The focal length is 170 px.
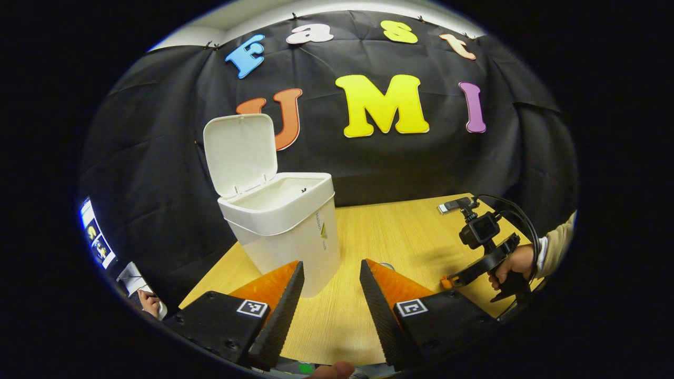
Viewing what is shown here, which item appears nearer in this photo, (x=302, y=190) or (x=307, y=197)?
(x=307, y=197)

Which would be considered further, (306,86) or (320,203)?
(306,86)

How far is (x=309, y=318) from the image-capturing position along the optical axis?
0.26 meters

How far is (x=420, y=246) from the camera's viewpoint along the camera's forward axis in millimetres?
425

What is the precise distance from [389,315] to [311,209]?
0.734 ft

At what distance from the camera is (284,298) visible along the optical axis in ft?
0.26

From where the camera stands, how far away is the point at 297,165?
0.66 metres

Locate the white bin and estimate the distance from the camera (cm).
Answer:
[287,226], 22.8 cm

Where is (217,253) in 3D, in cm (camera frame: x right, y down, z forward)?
(-66.6, 38.5, 72.2)

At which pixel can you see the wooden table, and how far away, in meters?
(400,231), 0.513 meters

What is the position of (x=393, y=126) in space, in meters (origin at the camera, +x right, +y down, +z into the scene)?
(0.211, -0.284, 0.551)

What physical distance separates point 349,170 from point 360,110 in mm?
265

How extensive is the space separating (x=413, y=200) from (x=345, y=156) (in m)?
0.38

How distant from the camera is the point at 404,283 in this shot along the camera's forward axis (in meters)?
0.10

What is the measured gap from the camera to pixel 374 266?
125 mm

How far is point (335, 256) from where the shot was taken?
1.237 feet

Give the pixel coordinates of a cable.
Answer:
(523, 218)

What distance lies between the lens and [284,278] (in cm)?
10.7

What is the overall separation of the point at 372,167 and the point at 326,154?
0.600 feet

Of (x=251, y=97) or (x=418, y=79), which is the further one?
(x=251, y=97)
